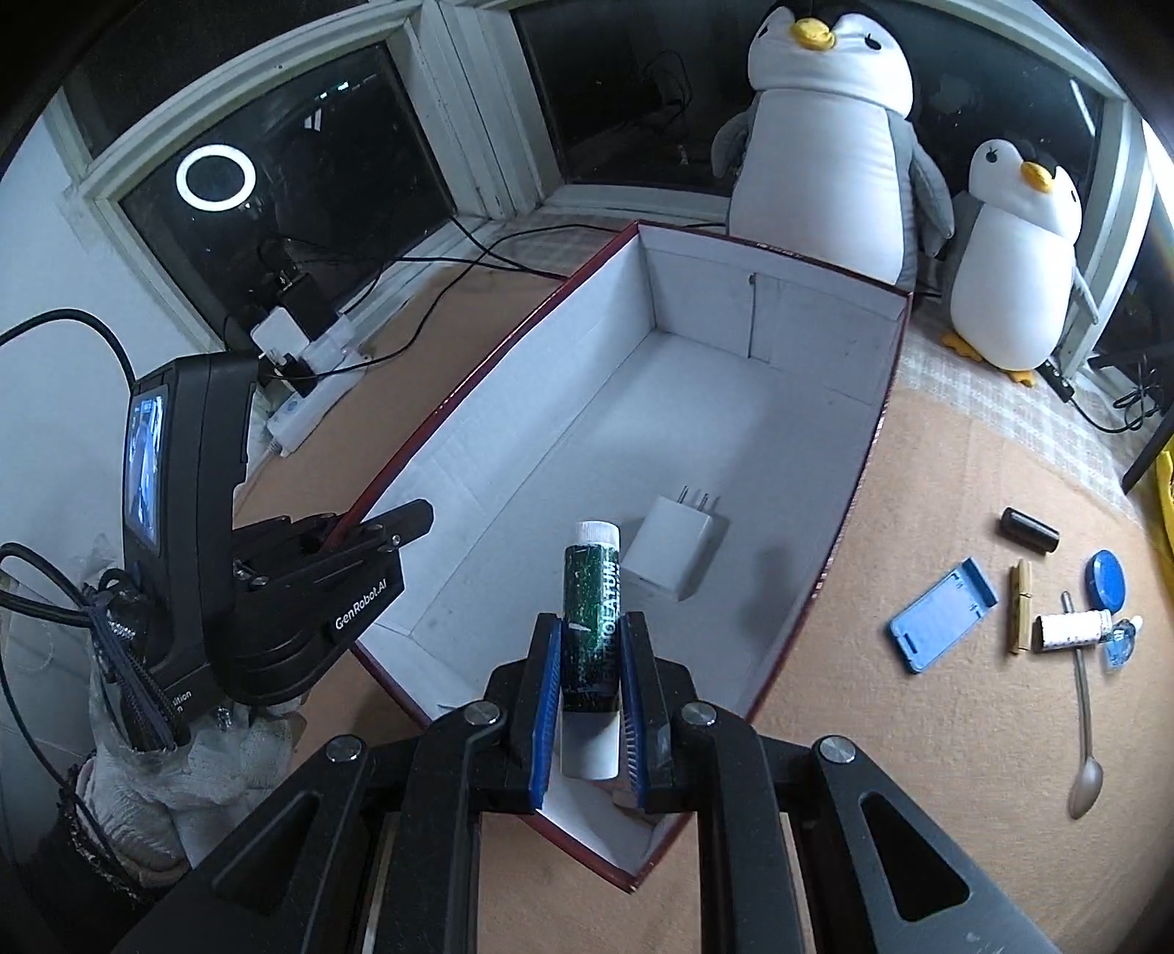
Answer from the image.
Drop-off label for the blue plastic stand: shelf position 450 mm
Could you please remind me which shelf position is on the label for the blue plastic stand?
450 mm
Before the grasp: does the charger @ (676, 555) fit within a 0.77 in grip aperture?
Nope.
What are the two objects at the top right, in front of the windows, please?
They are two penguin plush toys.
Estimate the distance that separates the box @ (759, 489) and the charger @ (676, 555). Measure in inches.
3.0 in.
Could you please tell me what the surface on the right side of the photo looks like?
It is a tan, cloth-like surface, with a checked covering towards the back.
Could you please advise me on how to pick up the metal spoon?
Grip it by the handle
